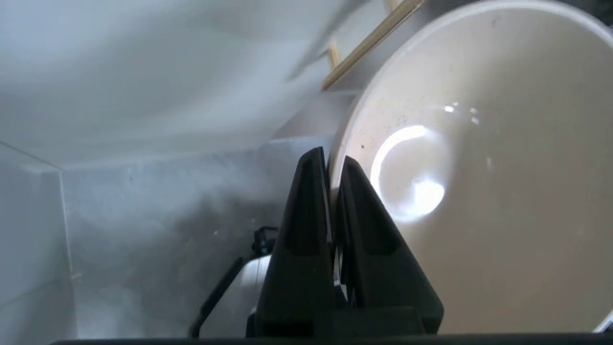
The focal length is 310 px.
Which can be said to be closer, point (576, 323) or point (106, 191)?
point (576, 323)

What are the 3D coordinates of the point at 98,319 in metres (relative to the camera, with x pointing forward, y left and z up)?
(0.673, 0.452, -0.311)

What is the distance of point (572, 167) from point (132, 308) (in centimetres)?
81.3

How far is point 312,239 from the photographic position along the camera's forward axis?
0.082m

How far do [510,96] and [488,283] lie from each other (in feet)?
0.319

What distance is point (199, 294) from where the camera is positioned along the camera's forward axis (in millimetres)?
762

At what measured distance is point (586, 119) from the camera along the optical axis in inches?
5.87

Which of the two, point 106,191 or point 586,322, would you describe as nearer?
point 586,322

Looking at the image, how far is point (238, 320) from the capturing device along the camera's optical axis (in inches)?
21.89

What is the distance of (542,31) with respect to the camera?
0.128 m

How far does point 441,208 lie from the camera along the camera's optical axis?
17.9cm

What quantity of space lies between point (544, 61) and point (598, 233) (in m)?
0.089

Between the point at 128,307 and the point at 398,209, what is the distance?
2.439 feet

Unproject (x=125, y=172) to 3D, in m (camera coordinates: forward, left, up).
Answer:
(0.699, 0.405, 0.006)

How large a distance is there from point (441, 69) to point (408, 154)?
4.6 cm

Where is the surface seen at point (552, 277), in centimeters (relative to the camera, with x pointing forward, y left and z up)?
(15.9, -12.4, -5.2)

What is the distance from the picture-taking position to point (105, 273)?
678mm

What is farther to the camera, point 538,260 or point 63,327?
point 63,327

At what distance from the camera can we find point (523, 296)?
0.159m

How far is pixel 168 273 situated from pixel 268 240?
282 mm

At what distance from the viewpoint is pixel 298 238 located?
0.083 metres
